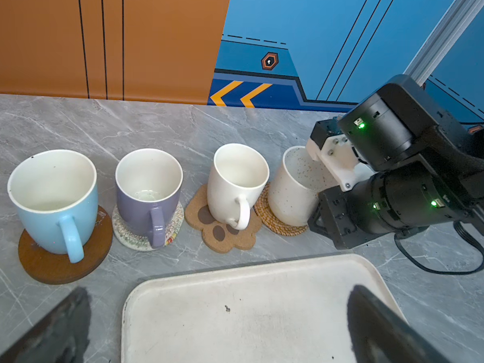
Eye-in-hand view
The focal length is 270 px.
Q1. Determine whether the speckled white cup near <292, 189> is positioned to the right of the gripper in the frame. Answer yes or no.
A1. Yes

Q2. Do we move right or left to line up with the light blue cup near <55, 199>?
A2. Left

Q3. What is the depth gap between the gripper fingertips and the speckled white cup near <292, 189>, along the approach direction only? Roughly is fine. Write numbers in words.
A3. Ten inches

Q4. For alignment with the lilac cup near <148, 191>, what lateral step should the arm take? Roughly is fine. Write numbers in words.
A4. Four inches left

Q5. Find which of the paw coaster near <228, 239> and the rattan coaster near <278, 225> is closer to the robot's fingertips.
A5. The paw coaster

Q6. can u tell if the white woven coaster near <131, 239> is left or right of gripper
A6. Left

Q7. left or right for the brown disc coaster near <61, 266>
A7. Left

